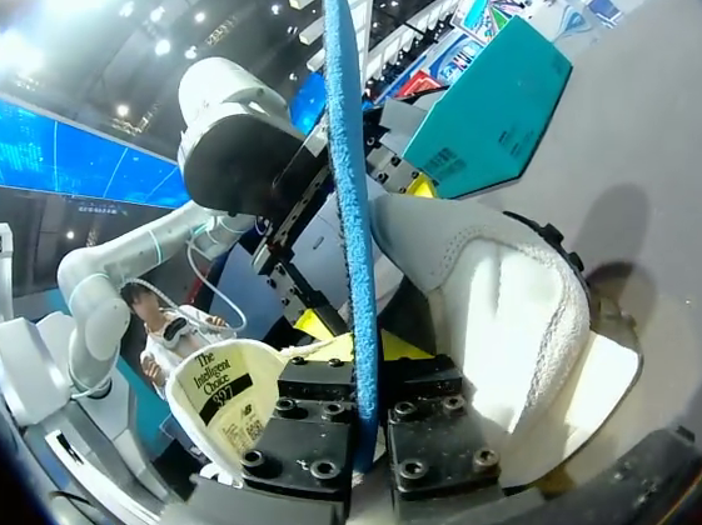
Identify whichever of the spot at (402, 75) and the spot at (593, 276) lies farther from the camera. -> spot at (402, 75)
Is the spot at (438, 164) nearer than 20cm to the camera or not? (yes/no) -> No.
how far is it the spot at (417, 136) to the spot at (593, 276)
(in centimeters) A rough figure will do. Just the number. -> 35
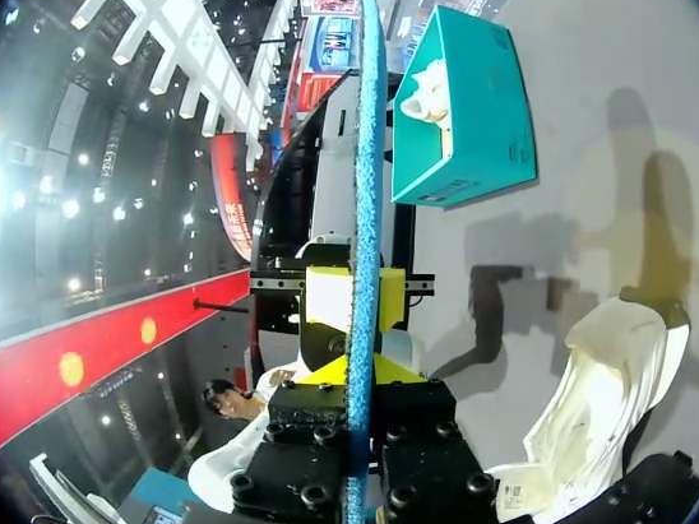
Identify whichever of the spot at (240, 268) and the spot at (510, 145) lies farther from the camera. -> spot at (240, 268)
Is the spot at (217, 226) nearer than 510cm to the camera or not? (yes/no) -> No.
how far is it the spot at (240, 268) to the spot at (217, 226)
(in centimeters) A rough figure will do. Just the number. -> 133
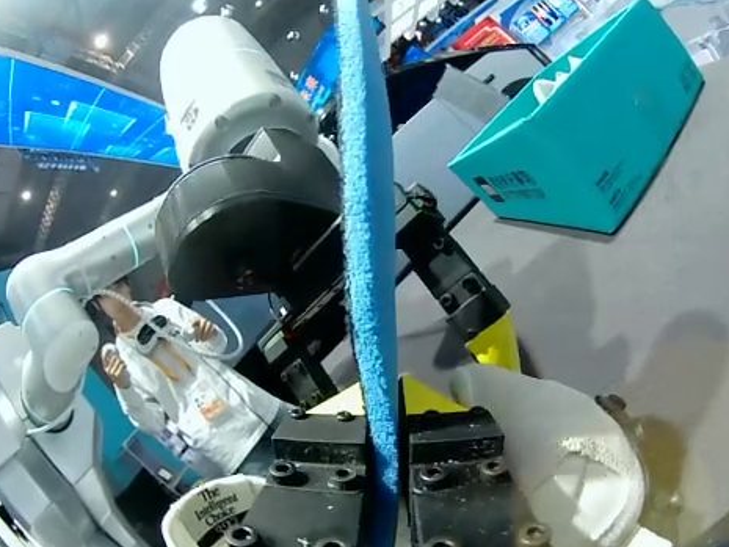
Identify whichever of the spot at (240, 3) and the spot at (290, 22) lies farther from the camera. -> spot at (290, 22)
Is the spot at (513, 71) nearer than 500cm to the camera or not? (yes/no) -> Yes.
how far is it the spot at (334, 356) to the spot at (240, 3)
(in centimeters) A rough figure will do. Just the number. -> 592
